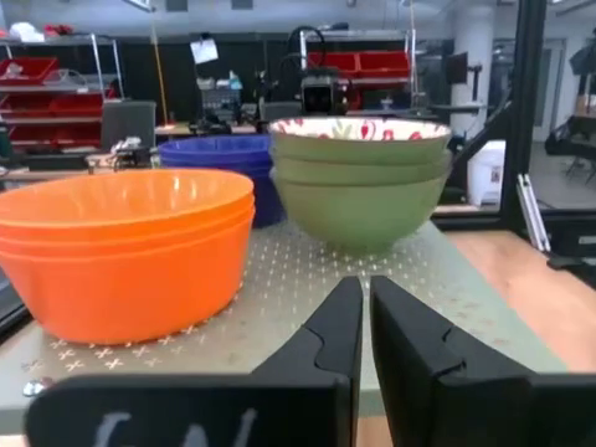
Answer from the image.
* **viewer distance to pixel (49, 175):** 220.9 centimetres
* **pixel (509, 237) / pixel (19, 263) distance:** 74.9 centimetres
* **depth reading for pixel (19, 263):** 15.8 centimetres
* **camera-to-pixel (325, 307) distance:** 8.3 centimetres
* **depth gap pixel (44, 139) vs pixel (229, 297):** 396.7 centimetres
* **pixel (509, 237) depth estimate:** 71.6 centimetres
